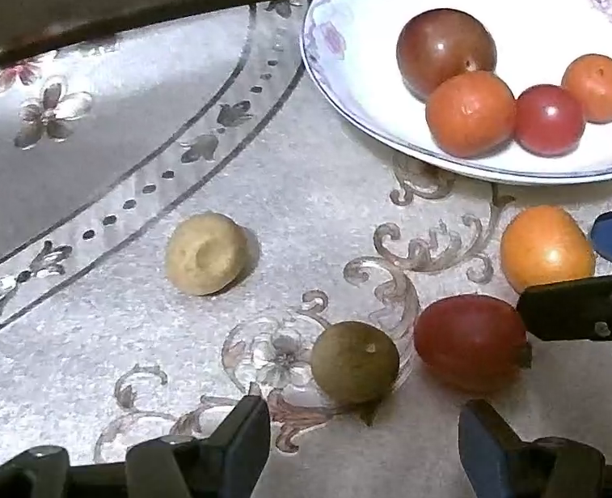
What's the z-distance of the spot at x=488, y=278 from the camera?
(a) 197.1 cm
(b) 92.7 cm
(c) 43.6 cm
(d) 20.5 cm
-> d
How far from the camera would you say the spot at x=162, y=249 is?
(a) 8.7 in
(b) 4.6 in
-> a
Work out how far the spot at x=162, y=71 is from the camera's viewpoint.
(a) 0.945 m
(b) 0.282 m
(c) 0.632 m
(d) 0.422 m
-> b
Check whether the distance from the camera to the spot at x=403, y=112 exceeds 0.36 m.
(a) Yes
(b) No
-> b
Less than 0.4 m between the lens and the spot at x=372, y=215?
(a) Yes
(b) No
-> a
